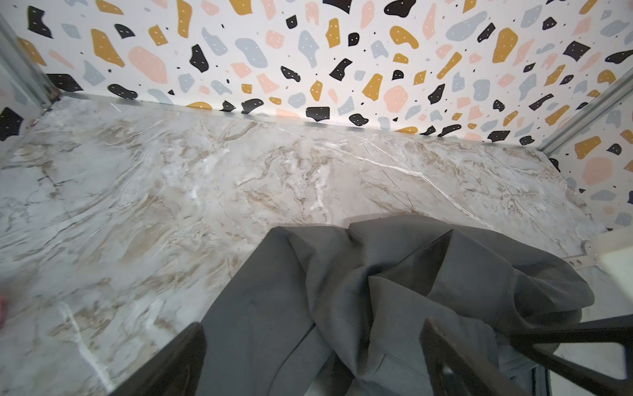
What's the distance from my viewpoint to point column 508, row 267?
Depth: 0.221 m.
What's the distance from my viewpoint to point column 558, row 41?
Depth: 0.433 m.
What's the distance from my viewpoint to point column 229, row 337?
Depth: 0.252 m.
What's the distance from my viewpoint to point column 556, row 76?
Depth: 0.486 m.
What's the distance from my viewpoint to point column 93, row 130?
Depth: 0.379 m.
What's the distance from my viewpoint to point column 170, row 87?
Depth: 0.442 m.
